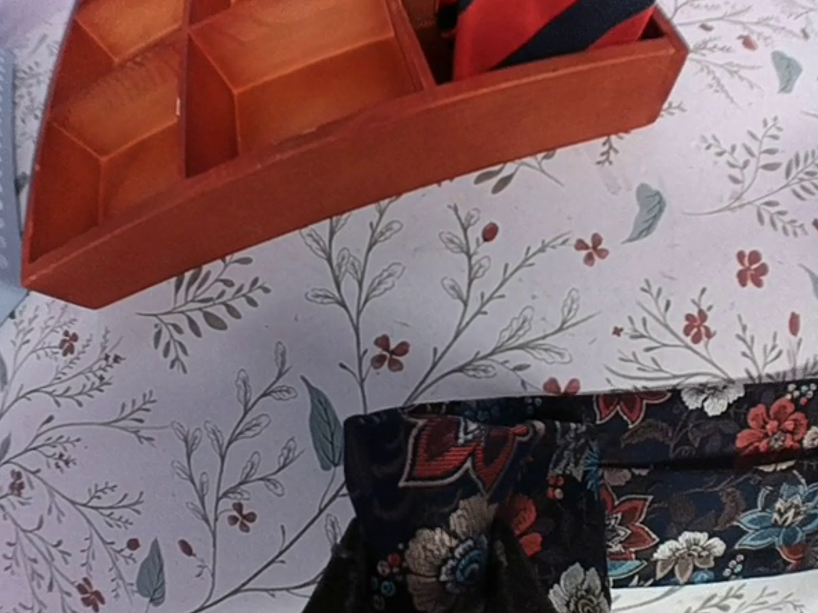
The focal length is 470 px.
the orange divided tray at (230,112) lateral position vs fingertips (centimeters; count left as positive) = 9
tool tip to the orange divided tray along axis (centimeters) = 15
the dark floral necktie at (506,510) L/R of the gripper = right
